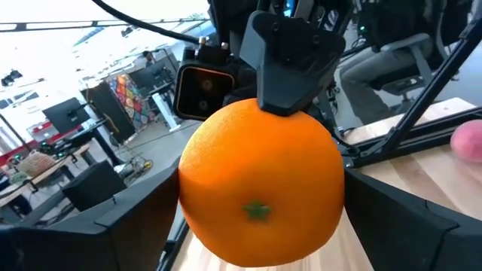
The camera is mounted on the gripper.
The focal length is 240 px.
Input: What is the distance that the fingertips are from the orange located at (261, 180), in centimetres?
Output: Estimated at 2.1 cm.
